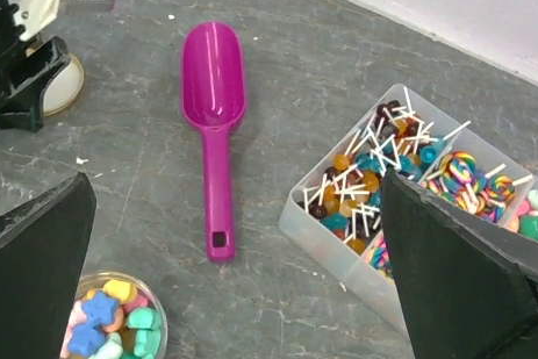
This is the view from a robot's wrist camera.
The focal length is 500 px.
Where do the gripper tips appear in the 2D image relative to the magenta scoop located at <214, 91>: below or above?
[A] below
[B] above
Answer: [A]
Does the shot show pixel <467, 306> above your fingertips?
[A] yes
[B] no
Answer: [B]
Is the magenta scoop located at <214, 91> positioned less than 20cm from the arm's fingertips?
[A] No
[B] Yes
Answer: [A]
